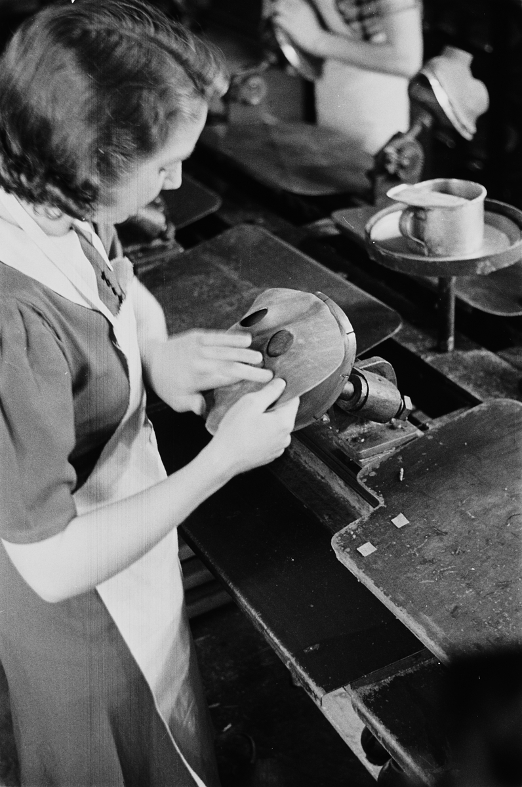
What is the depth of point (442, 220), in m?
1.739
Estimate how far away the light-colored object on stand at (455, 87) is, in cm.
202.7
